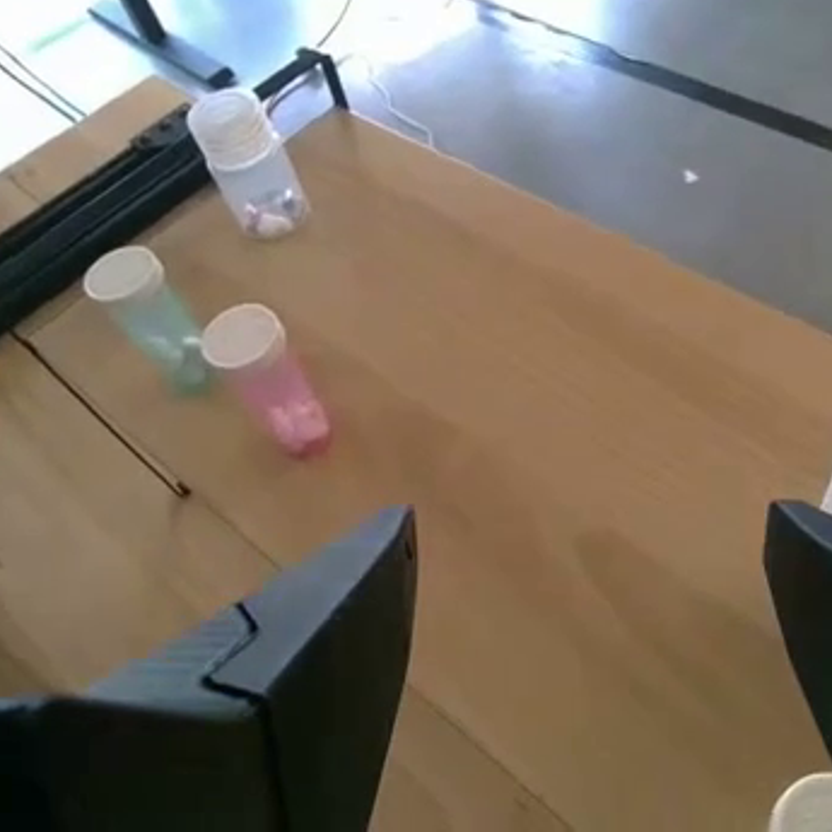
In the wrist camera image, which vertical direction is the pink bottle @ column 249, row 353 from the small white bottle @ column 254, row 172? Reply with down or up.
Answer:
down
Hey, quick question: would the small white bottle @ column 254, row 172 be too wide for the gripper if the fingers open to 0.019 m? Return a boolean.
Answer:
true
